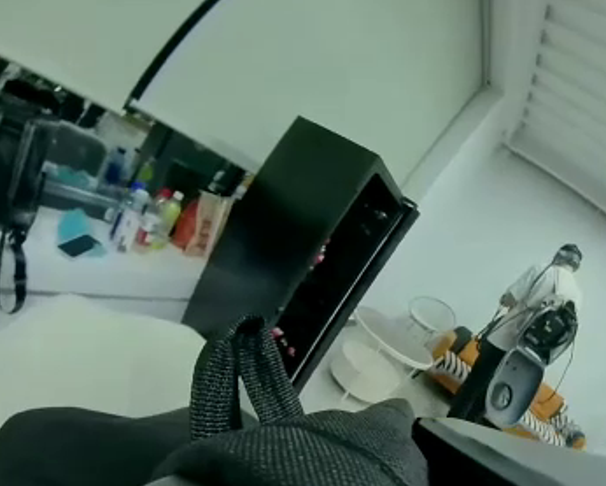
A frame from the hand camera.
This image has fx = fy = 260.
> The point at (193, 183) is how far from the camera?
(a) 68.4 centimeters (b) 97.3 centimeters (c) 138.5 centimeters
(c)
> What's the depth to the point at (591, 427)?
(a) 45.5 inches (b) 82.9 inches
(a)
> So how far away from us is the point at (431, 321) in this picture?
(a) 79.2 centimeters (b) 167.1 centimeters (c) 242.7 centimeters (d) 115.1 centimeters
(c)
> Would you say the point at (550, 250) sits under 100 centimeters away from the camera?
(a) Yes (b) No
(b)
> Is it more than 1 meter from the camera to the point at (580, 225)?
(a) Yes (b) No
(a)
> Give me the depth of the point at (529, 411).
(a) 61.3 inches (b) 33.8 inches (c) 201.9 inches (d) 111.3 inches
(a)
